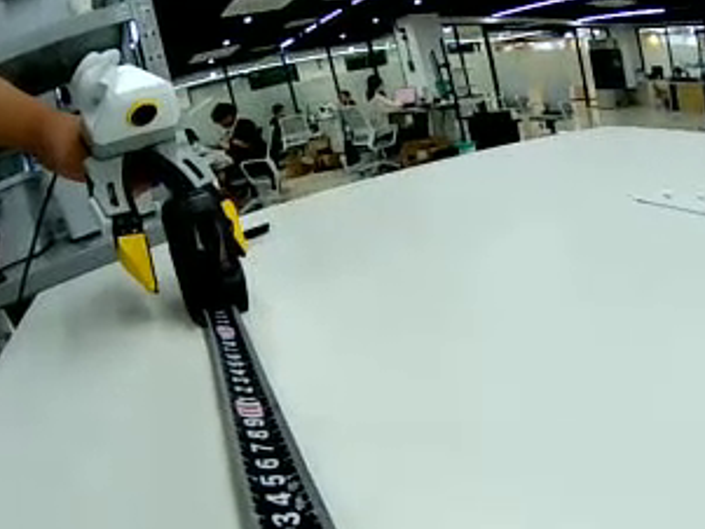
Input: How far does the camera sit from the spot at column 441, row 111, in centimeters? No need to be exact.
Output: 539 centimeters
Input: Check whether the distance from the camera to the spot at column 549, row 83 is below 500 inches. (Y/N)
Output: Y
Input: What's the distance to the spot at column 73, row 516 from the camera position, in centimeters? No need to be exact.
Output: 15 centimeters
